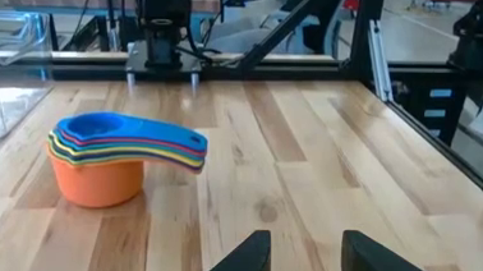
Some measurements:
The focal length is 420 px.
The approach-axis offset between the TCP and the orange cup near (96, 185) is 253 mm.
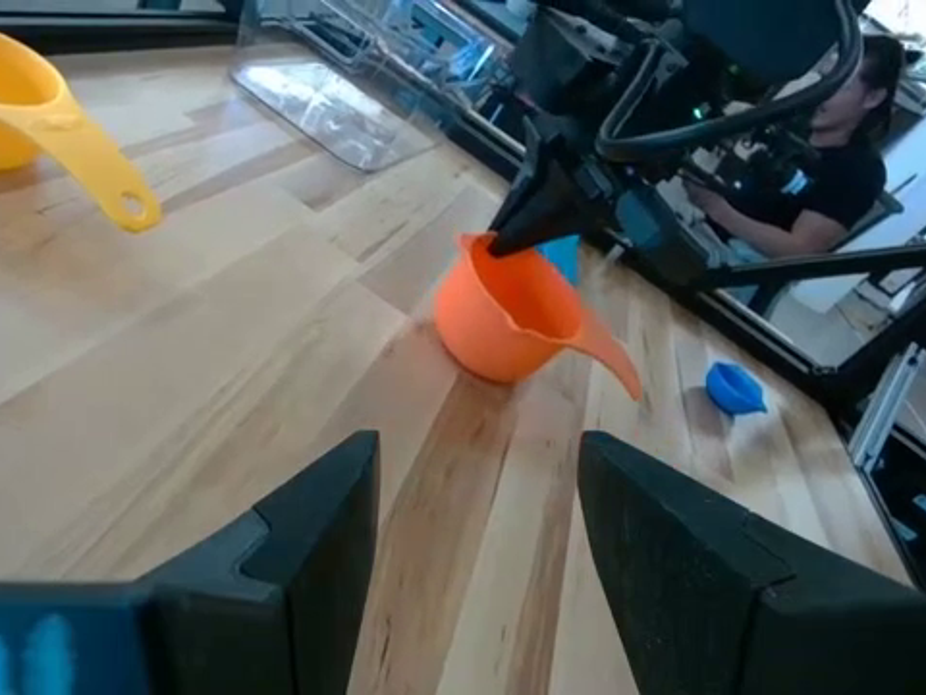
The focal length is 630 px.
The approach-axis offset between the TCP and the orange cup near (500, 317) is 238 mm.
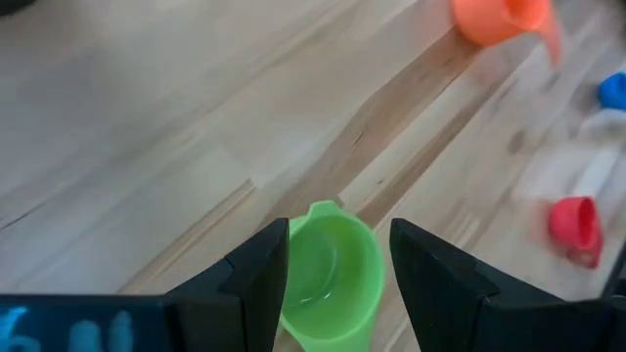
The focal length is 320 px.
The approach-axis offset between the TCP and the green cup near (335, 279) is 106 mm.
